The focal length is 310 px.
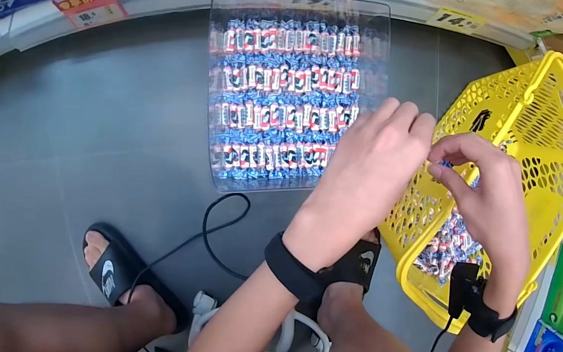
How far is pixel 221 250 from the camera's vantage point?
1.864 feet

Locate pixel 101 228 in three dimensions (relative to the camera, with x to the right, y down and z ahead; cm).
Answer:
(-37.2, 9.7, 53.4)

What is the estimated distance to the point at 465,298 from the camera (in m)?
0.276

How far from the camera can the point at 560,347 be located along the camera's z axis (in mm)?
451

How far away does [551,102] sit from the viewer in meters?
0.392

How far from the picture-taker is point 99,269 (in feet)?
1.648

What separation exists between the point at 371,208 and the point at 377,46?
37.7 centimetres

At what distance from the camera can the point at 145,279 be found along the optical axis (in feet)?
1.751

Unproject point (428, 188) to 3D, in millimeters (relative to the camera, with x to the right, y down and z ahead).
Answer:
(227, 18, 435)

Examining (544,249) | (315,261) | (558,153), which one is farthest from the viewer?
(558,153)

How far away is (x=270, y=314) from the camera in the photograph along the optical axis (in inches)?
10.06

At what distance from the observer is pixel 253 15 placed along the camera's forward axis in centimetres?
45.2

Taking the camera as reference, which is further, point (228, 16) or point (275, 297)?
point (228, 16)

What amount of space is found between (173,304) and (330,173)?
501 millimetres

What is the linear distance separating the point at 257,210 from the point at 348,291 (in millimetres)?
217

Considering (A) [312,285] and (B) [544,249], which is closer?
(A) [312,285]

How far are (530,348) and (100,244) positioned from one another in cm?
115.3

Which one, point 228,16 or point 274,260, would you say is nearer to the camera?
point 274,260

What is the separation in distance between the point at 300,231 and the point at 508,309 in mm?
225

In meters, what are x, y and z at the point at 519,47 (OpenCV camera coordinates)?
(0.450, -0.267, 0.422)

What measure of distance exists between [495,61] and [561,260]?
0.522 metres

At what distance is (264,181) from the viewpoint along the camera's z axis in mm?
517

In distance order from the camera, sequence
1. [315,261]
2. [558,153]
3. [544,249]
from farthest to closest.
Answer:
[558,153], [544,249], [315,261]
